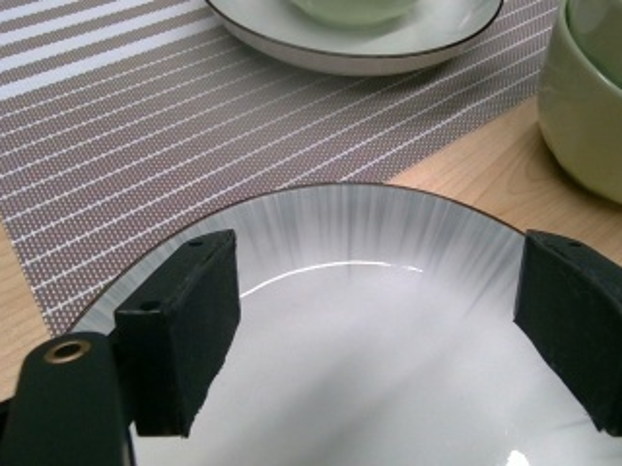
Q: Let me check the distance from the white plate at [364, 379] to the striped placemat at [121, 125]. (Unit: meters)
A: 0.170
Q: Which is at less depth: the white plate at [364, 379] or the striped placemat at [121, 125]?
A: white plate
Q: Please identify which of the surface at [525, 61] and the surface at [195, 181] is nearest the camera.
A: surface at [195, 181]
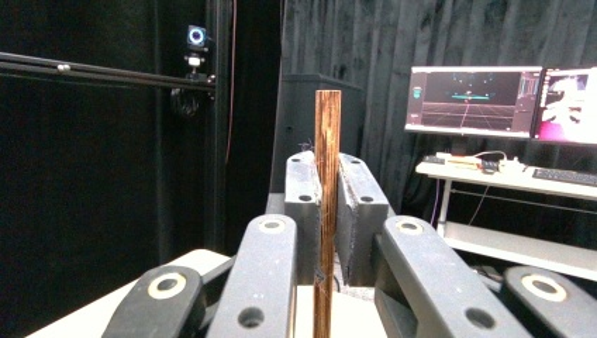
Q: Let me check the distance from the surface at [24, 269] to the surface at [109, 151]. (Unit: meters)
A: 0.472
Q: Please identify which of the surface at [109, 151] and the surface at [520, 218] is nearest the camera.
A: surface at [109, 151]
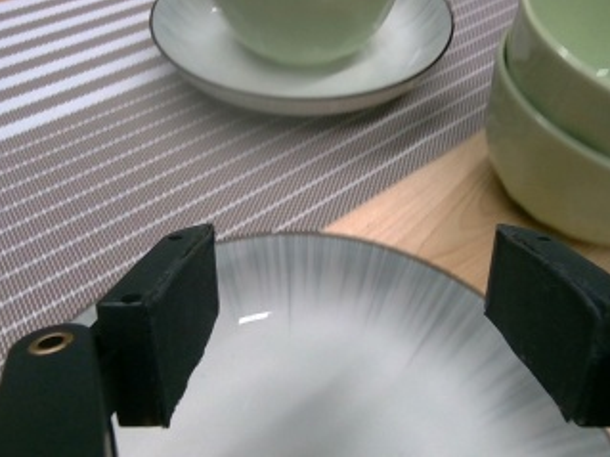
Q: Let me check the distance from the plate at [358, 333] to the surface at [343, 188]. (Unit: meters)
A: 0.083
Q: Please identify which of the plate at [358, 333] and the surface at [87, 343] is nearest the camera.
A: surface at [87, 343]
